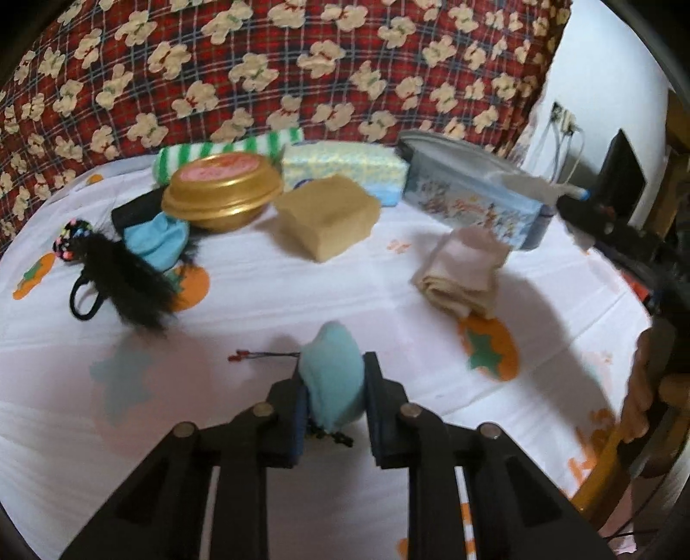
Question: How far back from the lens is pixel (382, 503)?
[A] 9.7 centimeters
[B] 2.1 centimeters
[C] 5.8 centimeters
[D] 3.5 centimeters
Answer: [A]

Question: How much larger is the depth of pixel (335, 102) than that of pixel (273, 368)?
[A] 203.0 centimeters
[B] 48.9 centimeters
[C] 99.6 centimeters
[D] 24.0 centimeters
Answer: [D]

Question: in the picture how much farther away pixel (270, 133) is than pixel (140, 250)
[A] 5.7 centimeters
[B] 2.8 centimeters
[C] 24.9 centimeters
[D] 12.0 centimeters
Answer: [D]

